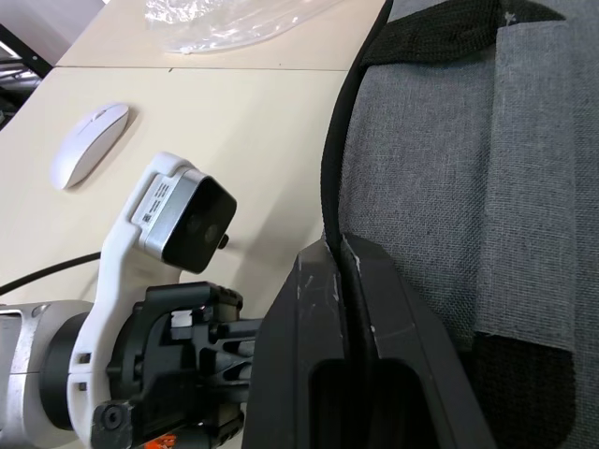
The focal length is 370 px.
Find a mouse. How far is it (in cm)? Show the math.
Location: (88, 142)
Endpoints: (52, 185), (121, 103)
Size in pixels = √((121 − 52)² + (185 − 103)²) = 107 px
Physical size ≈ 11.2 cm
Depth = focal length × physical size ÷ size in pixels = 370 × 11.2 ÷ 107 = 38.7 cm
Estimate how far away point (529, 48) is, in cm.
11.2
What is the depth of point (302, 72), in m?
0.32
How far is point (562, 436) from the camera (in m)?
0.07
